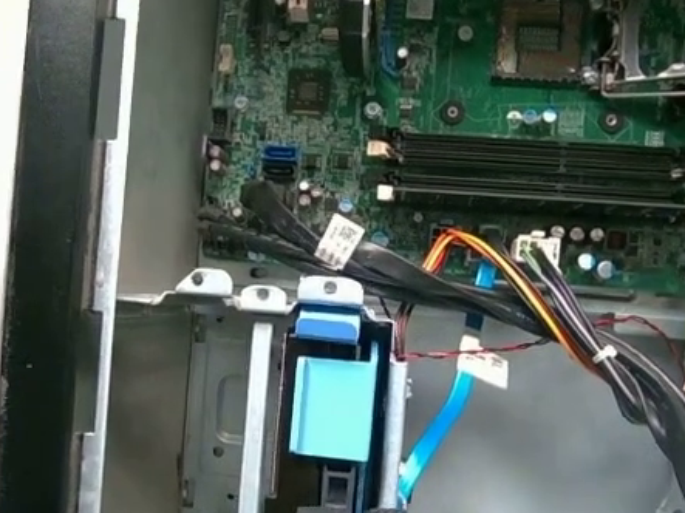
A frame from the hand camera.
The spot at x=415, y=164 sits 299 mm from the camera.
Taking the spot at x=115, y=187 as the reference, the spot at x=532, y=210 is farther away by 130 mm.
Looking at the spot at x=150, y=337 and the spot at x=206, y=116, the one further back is the spot at x=206, y=116.
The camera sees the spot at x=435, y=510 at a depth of 311 mm.
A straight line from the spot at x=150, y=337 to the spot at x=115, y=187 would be 114 mm long.
